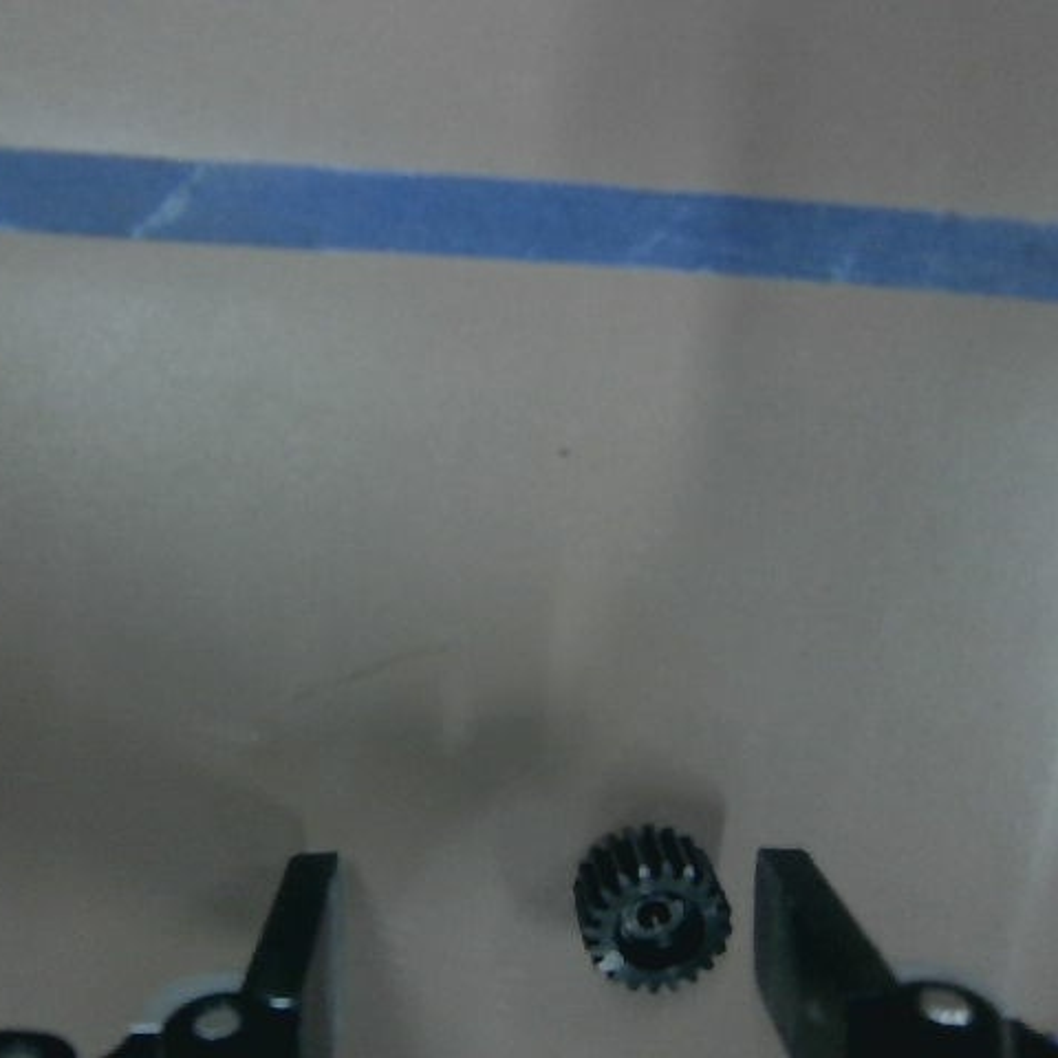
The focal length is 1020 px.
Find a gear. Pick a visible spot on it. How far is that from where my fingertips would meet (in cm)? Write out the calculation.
Where the fingertips would meet: at (545, 899), depth ≈ 16.0 cm
Gear: at (653, 904), depth ≈ 15.0 cm
Ahead = object depth − fingertip depth = 15.0 − 16.0 = -1.0 cm
Right of the fingertips ≈ 1.5 cm
Down from the fingertips ≈ -0.3 cm
Straight-line distance = √(ahead² + right² + down²) = √((-1.0)² + 1.5² + (-0.3)²) = 1.8 cm
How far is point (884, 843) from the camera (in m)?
0.158
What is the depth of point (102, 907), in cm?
15.5
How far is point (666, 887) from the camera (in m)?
0.147
